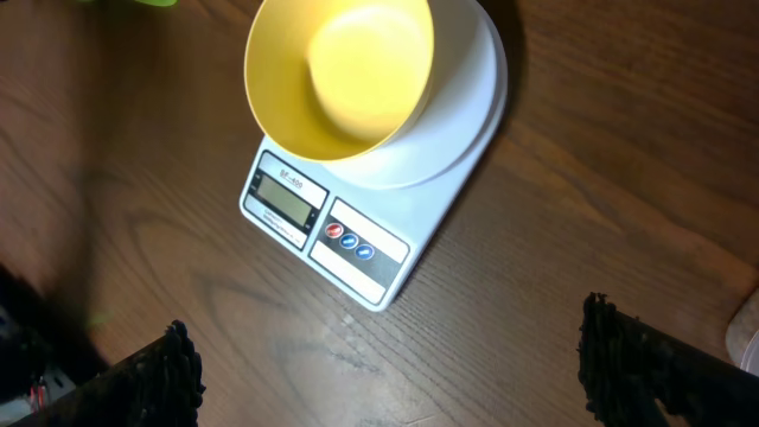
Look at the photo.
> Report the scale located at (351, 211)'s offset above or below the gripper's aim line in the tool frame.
down by 4.5 centimeters
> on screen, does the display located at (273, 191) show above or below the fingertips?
above
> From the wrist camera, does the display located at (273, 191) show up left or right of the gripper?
left
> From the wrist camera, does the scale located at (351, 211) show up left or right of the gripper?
left
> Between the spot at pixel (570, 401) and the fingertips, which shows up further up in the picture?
the fingertips
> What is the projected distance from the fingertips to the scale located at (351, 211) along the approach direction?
around 18.3 centimeters
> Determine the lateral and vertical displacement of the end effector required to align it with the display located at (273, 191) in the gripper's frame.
left by 8.3 centimeters / down by 4.1 centimeters
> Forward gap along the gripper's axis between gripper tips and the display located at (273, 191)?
around 21.2 centimeters
